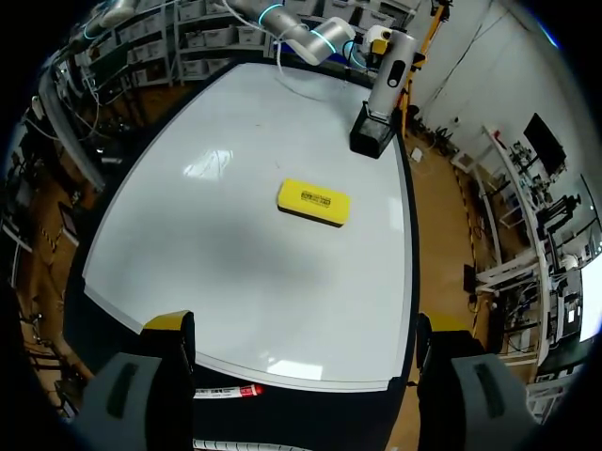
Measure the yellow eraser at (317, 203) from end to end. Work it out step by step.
Real size ≈ 10.9 cm
Edges: (280, 192), (348, 213)
Size in pixels = sqrt((348 - 280)^2 + (213 - 192)^2) = 71 px
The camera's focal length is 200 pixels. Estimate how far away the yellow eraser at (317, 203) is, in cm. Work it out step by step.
Depth = focal length * real size / size in pixels = 200 * 10.9 / 71 = 30.7 cm
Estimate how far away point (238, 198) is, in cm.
30.4
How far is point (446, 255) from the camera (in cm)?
133.4
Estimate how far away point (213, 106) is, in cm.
40.0
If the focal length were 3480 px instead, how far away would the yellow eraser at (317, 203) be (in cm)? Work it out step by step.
Depth = focal length * real size / size in pixels = 3480 * 10.9 / 71 = 534.3 cm
